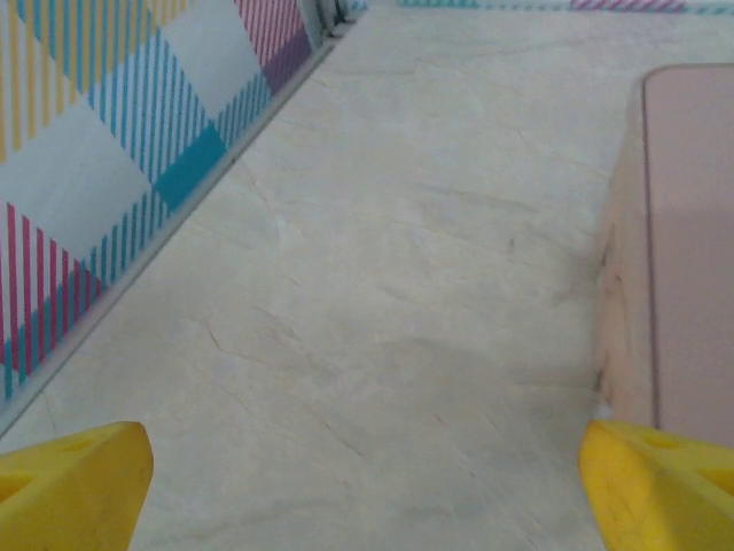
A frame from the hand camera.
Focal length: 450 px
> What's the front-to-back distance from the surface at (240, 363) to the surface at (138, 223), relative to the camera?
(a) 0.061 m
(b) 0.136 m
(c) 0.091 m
b
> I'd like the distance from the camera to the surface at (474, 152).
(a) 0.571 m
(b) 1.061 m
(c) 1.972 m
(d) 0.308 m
d
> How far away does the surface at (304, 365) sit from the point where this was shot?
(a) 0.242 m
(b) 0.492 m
a
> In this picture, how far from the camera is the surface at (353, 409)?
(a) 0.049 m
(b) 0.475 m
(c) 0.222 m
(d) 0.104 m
c
